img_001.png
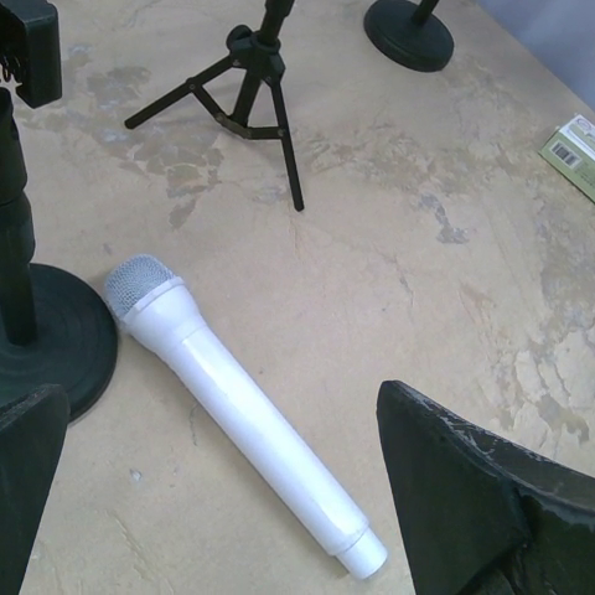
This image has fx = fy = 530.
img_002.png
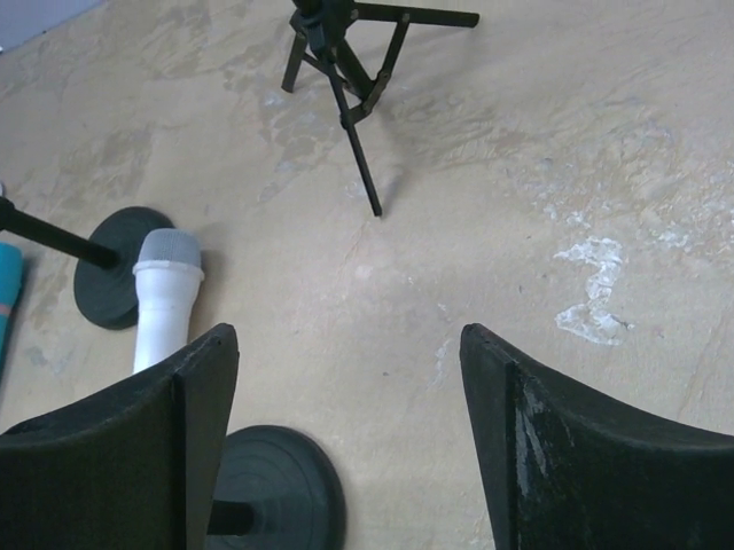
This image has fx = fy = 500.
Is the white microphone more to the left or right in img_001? Left
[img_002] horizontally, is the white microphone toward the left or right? Left
